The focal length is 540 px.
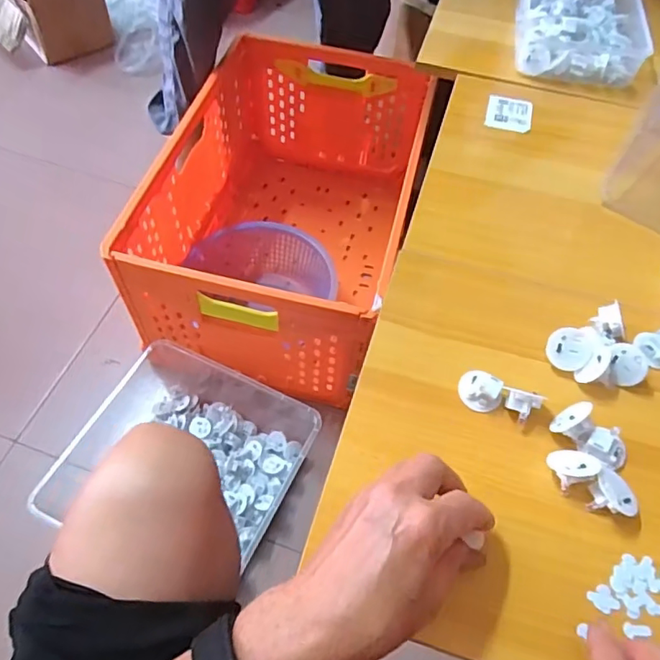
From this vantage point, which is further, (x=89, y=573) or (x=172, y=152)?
(x=172, y=152)

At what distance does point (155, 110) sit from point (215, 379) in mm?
614

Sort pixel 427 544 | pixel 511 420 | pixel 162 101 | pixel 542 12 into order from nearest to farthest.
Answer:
pixel 427 544, pixel 511 420, pixel 542 12, pixel 162 101

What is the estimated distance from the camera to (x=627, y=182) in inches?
21.63

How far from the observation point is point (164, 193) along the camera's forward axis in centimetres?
85.7

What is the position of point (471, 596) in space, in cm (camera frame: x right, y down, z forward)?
(8.6, 16.1, 32.5)

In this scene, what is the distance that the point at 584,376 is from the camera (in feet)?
1.356

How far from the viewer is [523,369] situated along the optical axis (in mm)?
425

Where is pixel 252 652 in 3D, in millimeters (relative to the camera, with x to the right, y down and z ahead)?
(-37, 155, 258)

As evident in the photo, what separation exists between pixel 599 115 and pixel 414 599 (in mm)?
663

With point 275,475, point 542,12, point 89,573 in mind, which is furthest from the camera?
point 275,475

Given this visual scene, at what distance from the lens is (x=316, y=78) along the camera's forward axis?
1103 millimetres

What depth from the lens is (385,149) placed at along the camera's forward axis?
119.5 cm

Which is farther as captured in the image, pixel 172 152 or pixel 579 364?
pixel 172 152

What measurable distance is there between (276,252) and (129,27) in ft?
2.882

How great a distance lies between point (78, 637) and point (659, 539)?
380 millimetres

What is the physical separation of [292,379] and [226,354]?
13.0cm

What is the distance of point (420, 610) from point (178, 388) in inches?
27.68

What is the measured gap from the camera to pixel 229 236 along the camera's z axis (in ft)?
3.382

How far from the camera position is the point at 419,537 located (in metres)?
0.274

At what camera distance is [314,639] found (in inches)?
10.16

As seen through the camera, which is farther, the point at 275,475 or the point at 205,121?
the point at 205,121

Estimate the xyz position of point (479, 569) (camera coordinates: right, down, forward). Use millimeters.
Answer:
(92, 147, 332)
